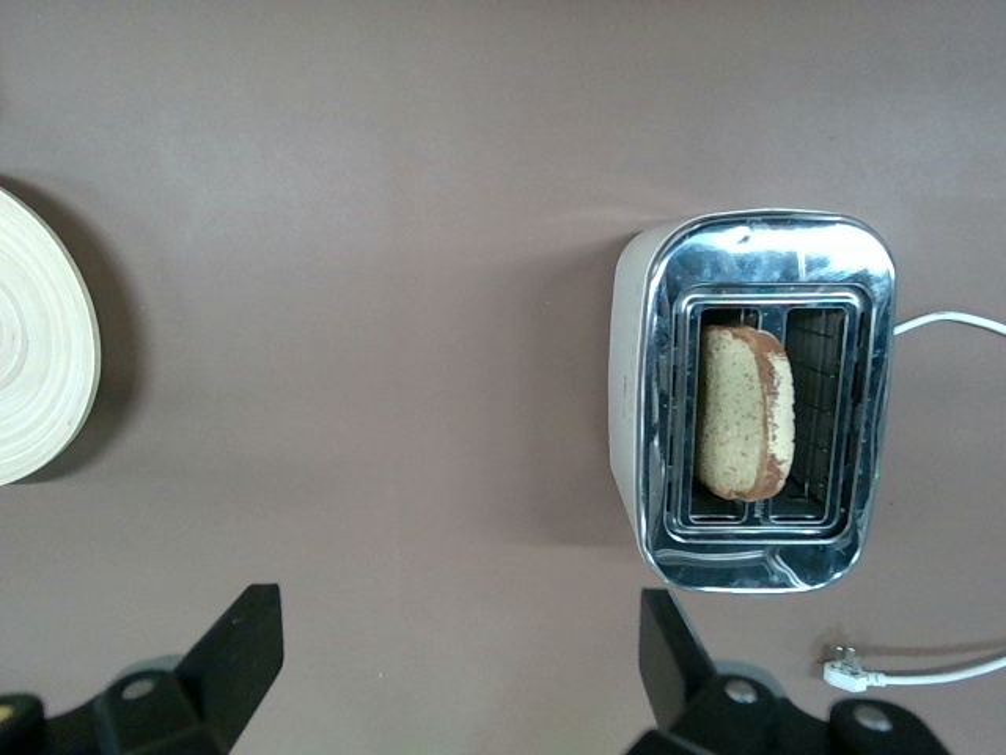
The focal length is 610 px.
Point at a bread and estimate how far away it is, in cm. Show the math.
Pixel: (745, 431)
Opposite edges: (743, 499), (750, 327)
Size in pixels = √((750 − 743)² + (499 − 327)²) = 172 px
Actual size ≈ 10.0 cm
Depth = focal length × actual size / size in pixels = 610 × 10.0 / 172 = 35.5 cm
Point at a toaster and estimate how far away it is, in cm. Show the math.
Pixel: (805, 276)
Opposite edges: (741, 590), (756, 211)
Size in pixels = √((756 − 741)² + (590 − 211)²) = 379 px
Actual size ≈ 24.0 cm
Depth = focal length × actual size / size in pixels = 610 × 24.0 / 379 = 38.6 cm
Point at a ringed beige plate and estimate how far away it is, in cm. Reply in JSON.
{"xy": [51, 345], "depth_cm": 52.1}
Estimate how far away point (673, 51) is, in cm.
50.0
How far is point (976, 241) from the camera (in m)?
0.519
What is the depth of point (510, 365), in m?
0.559
